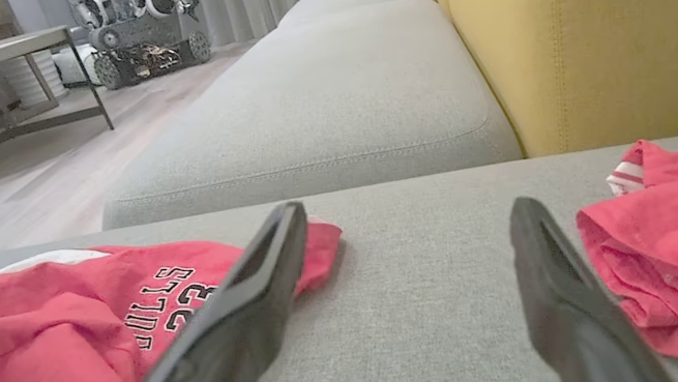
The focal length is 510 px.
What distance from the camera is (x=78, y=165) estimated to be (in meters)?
2.057

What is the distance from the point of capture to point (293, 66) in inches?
37.83

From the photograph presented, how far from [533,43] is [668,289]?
38.7 cm

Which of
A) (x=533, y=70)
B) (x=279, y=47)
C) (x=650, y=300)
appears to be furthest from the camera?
(x=279, y=47)

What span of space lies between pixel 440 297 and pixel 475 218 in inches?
3.40

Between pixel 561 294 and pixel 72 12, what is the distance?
431.8cm

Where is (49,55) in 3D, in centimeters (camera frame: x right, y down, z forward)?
(-183.9, -87.1, 346.1)

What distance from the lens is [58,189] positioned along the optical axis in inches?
73.32

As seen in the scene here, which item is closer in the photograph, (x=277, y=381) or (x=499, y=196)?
(x=277, y=381)

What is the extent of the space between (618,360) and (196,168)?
0.660 meters

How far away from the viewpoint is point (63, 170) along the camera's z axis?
2.054 m

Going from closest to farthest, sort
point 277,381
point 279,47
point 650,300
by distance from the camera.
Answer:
point 650,300, point 277,381, point 279,47

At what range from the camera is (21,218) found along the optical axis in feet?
5.575

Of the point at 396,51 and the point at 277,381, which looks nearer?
the point at 277,381

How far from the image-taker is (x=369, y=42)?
39.78 inches

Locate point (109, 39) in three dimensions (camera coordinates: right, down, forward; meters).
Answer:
(-1.405, -0.937, 3.307)

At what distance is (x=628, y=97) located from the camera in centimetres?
50.0

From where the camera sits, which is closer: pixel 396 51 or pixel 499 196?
pixel 499 196

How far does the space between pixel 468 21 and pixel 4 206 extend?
1675mm

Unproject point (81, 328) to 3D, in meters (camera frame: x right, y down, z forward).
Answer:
(-0.129, 0.069, 0.275)

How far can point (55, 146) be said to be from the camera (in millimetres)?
2414

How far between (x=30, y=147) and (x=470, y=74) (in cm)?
238.6

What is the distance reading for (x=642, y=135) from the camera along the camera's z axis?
1.692 feet
